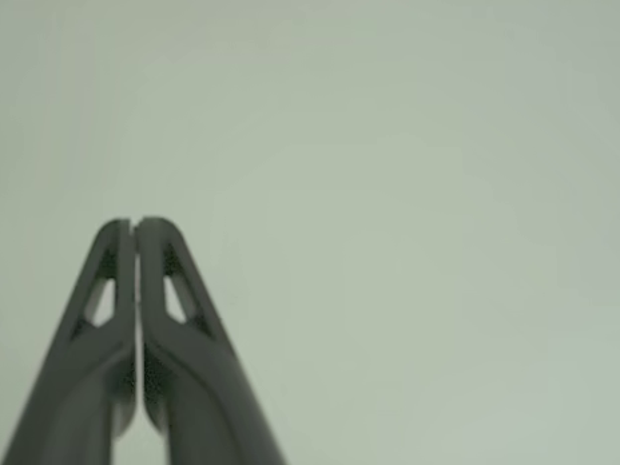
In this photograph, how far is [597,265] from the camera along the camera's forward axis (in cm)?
89.1

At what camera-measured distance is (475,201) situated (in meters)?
0.805

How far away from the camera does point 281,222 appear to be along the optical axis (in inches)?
30.35

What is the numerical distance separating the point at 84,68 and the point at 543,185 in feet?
1.697

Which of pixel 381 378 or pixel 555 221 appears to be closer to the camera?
pixel 555 221

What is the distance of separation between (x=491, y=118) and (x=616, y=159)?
155mm

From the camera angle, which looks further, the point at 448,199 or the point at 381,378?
the point at 381,378

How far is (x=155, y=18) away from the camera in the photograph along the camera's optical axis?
23.54 inches

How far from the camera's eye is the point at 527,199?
815 mm

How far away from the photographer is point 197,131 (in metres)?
0.679

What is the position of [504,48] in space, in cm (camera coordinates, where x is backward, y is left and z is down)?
(-69.9, -18.4, -18.2)

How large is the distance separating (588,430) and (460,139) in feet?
1.833

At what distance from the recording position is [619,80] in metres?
0.746

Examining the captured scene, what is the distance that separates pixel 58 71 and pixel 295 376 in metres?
0.528

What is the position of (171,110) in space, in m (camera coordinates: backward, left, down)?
(-0.659, 0.140, -0.127)

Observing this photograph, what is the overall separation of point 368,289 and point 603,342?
0.329 m

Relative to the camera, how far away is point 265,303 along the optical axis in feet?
2.759

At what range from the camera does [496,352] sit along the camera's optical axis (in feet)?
3.139

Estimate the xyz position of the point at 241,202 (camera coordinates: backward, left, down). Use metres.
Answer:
(-0.744, 0.077, -0.034)

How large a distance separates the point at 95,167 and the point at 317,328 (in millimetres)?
364
